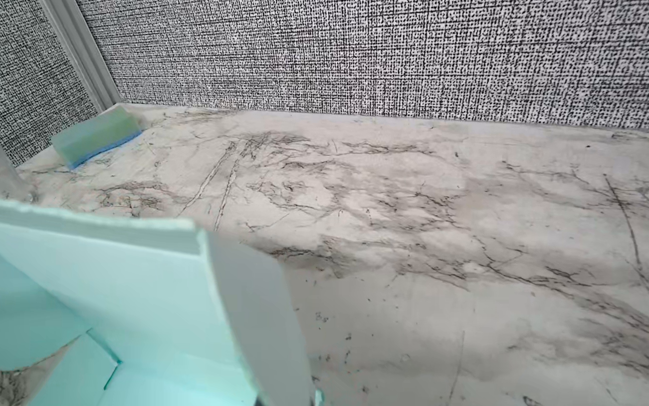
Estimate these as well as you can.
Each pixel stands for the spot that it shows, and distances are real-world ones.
Straight-line distance, the spot at pixel <369, 61> to the spot at pixel <503, 356>: 35 cm.
The spot at pixel <292, 219> and the spot at pixel <440, 217> sit about 13 cm from each other.
In camera coordinates, the spot at pixel <369, 61> has a depth of 44 cm.
Taking depth into account, the spot at pixel <228, 19> and the spot at pixel <340, 380> are 47 cm apart.
The spot at pixel <228, 19> sits deeper in the scene than the spot at pixel <292, 219>, by 17 cm.
